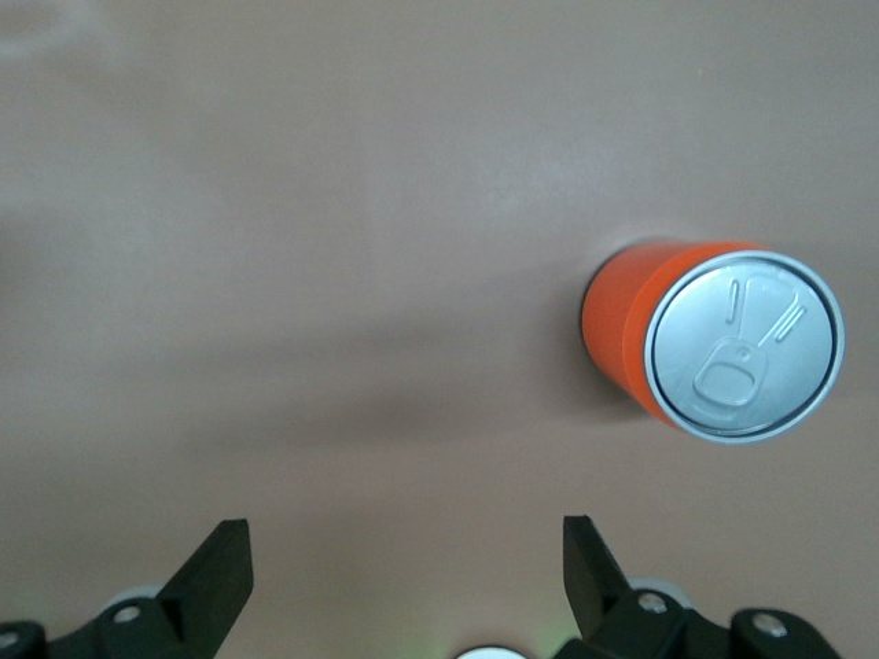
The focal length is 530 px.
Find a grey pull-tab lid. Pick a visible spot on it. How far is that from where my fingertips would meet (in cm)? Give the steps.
Where the fingertips would meet: pixel (407, 525), depth ≈ 16.4 cm
Grey pull-tab lid: pixel (746, 337), depth ≈ 44.2 cm
Forward = object depth - fingertip depth = 44.2 - 16.4 = 27.8 cm
Right of the fingertips ≈ 26.5 cm
Down from the fingertips ≈ -5.5 cm
Total distance = √(forward² + right² + down²) = √(27.8² + 26.5² + (-5.5)²) = 38.8 cm
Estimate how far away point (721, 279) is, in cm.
43.6
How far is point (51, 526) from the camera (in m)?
0.725
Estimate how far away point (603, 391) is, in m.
0.659
